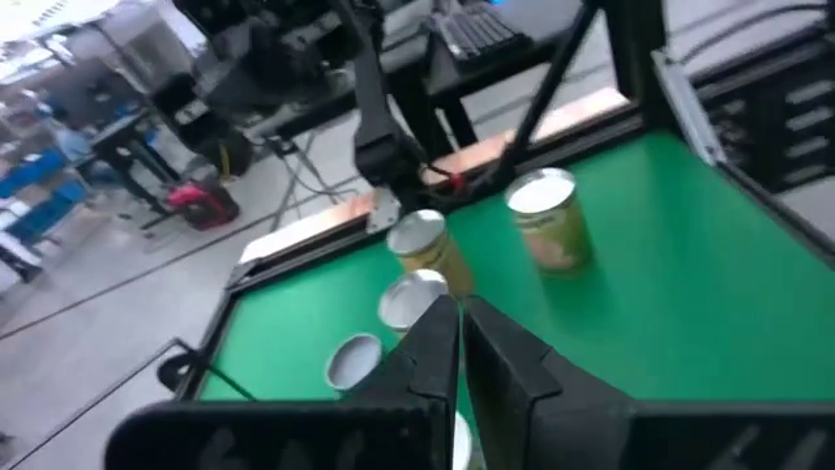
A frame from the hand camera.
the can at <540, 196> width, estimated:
6.2cm.
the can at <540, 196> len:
10.7cm.
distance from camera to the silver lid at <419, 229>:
47.3cm.
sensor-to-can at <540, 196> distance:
41.9cm.
